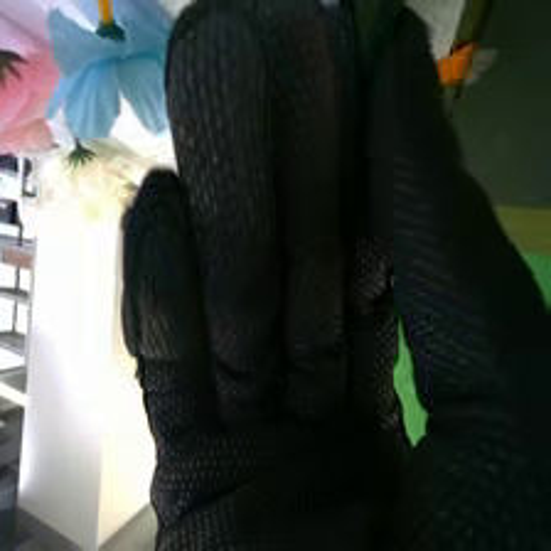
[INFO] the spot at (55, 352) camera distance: 2.8 metres.
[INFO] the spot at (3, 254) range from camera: 3.6 metres.
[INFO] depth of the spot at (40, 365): 2.8 metres.
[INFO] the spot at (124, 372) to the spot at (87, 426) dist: 0.4 metres.
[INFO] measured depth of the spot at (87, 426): 2.7 metres.
